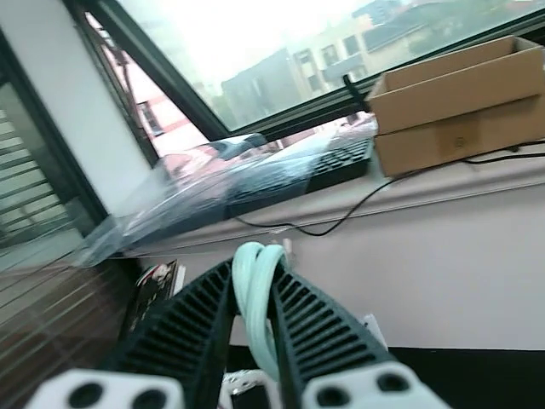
depth reading for the cardboard box at (460,107) (centimetres) ... 44.2
estimated 3D distance, the point at (85,18) to the cardboard box at (460,107) (centimetres) ... 83.9
the point at (277,40) depth (centimetres) ... 86.1
distance from the point at (381,214) to the point at (261,35) (centimetres) ... 54.6
Euclidean the point at (62,183)–the point at (277,40) (centimetres) ... 55.6
estimated depth of the point at (243,44) (centimetres) ... 89.2
distance from camera to the point at (85,18) (centimetres) ... 88.9
the point at (62,183) distance from lens (centimetres) ... 81.7
